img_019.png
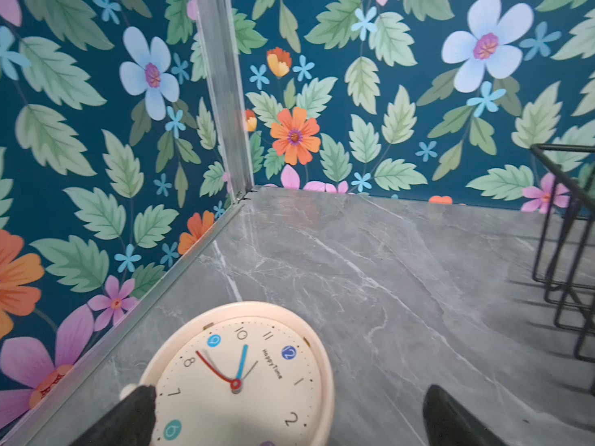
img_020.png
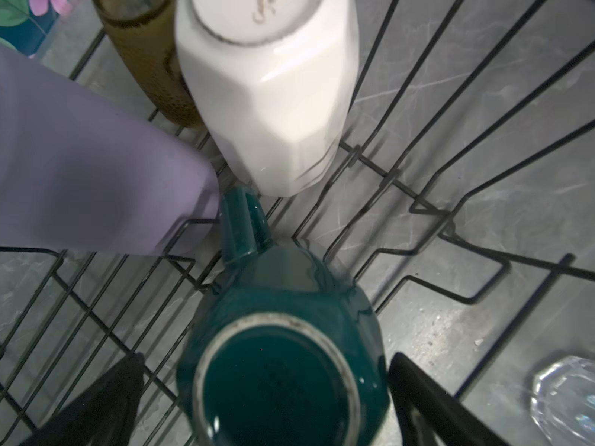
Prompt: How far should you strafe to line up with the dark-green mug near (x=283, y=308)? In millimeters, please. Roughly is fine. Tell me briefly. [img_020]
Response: Just about 5 mm to the right.

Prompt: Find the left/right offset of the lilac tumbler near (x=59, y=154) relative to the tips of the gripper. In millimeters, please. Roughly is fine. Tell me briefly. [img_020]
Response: Something like 67 mm to the left.

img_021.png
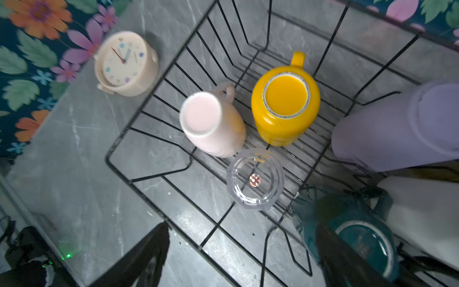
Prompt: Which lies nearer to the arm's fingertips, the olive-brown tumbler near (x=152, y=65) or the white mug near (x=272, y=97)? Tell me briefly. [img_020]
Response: Nearer: the white mug

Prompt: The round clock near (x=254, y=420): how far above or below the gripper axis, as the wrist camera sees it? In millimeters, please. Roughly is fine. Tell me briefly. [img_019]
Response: 70 mm down.

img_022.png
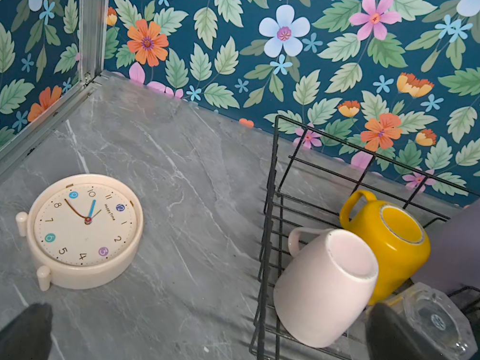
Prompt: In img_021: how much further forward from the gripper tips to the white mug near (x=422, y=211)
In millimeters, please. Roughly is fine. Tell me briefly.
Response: Around 51 mm to go.

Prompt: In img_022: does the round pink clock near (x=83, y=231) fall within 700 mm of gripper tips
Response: Yes.

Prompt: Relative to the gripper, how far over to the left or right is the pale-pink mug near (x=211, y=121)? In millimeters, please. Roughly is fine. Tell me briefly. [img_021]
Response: 31 mm to the left, approximately.

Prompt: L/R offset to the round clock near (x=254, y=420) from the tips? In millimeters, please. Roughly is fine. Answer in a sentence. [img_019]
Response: It comes to 20 mm to the left.

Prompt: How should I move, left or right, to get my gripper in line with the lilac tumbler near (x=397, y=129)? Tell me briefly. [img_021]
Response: Hmm, right.

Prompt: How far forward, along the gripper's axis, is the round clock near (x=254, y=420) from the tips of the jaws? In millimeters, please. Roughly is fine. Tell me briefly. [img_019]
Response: About 39 mm.

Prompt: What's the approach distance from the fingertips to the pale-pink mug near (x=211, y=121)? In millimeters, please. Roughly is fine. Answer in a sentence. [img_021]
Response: I'd say 112 mm.

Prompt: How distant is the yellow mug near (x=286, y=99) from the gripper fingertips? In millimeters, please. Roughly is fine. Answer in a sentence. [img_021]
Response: I'd put it at 136 mm.

